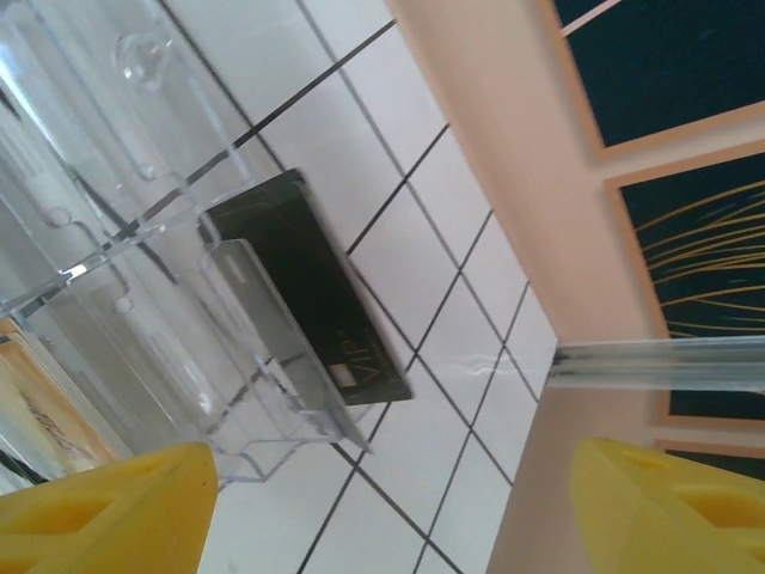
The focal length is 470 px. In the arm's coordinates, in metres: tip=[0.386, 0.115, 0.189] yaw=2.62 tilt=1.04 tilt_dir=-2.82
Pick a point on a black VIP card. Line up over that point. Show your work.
Black VIP card: pixel (317, 293)
Spot straight below the gripper: (98, 438)
Gap right in the picture ≈ 0.032 m
Gap up in the picture ≈ 0.052 m
Picture right, in the arm's axes = (cos(yaw), sin(yaw)) = (cos(2.62), sin(2.62)) = (-0.867, 0.498)
Picture up, in the arm's axes = (-sin(yaw), cos(yaw)) = (-0.498, -0.867)
Move = gap right × picture right + gap up × picture up = 0.032 × (-0.867, 0.498) + 0.052 × (-0.498, -0.867) = (-0.054, -0.029) m
Target = tip + move = (0.386, 0.115) + (-0.054, -0.029) = (0.332, 0.086) m
Length of the move = √((-0.054)² + (-0.029)²) = 0.061 m
Lined up before the move (within 0.02 m)? 0.061 ≥ 0.02, so no
